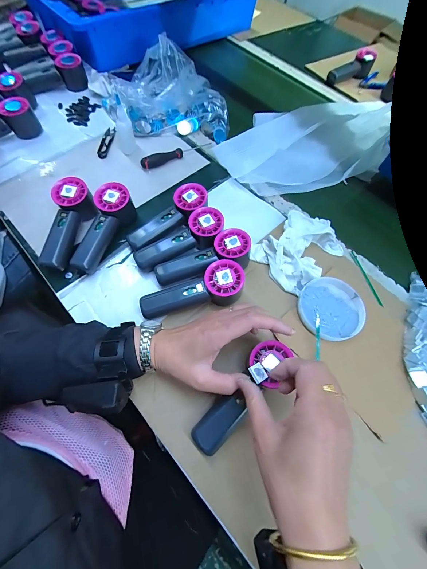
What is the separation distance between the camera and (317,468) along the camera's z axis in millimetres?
191

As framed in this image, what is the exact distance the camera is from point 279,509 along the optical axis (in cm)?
19.2

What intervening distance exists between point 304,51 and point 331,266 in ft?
3.452

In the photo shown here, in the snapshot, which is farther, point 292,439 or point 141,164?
point 141,164

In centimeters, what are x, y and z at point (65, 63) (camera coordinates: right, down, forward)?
(-34.9, -52.0, 58.6)

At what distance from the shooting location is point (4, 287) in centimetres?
54.4

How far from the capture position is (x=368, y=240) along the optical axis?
0.718m

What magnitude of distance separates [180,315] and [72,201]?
0.840 feet

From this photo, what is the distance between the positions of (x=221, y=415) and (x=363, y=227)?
0.653m

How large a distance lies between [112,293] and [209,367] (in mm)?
206

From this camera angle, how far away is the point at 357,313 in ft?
1.301

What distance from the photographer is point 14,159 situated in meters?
0.510

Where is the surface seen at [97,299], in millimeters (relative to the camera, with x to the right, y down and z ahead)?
(-181, 24, 388)

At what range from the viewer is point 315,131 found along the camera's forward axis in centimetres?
53.4

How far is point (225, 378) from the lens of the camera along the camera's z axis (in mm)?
285

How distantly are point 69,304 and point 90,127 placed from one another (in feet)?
1.411

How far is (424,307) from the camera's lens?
408 mm

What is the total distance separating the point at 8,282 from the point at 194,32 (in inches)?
33.94

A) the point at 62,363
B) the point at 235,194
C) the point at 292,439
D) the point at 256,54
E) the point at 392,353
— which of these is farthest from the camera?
the point at 256,54

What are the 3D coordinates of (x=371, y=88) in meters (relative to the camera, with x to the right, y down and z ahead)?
(0.477, -0.592, 0.751)

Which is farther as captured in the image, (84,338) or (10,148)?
(10,148)

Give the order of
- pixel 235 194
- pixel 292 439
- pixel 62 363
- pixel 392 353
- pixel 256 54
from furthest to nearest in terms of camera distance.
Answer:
pixel 256 54, pixel 235 194, pixel 392 353, pixel 62 363, pixel 292 439

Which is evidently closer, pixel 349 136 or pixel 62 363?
pixel 62 363
